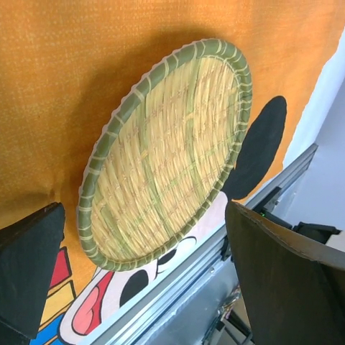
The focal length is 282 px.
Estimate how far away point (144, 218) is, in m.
0.226
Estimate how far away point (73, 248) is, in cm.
19.2
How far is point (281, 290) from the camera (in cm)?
8.7
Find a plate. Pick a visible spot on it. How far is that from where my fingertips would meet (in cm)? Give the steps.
Where the fingertips would meet: pixel (143, 209), depth ≈ 14.9 cm
Plate: pixel (167, 154), depth ≈ 21.0 cm
Forward = object depth − fingertip depth = 21.0 − 14.9 = 6.1 cm
Right of the fingertips ≈ 1.8 cm
Down from the fingertips ≈ -3.3 cm
Straight-line distance = √(forward² + right² + down²) = √(6.1² + 1.8² + (-3.3)²) = 7.2 cm
